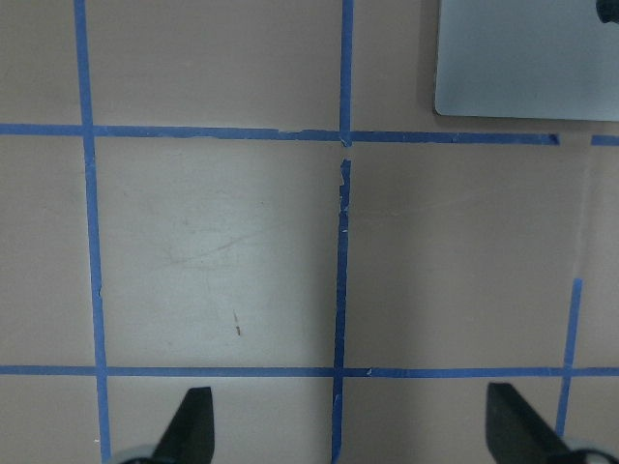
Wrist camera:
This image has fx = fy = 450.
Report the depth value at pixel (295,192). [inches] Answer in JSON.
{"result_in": 17.1}
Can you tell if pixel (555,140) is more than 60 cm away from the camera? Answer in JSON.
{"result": false}
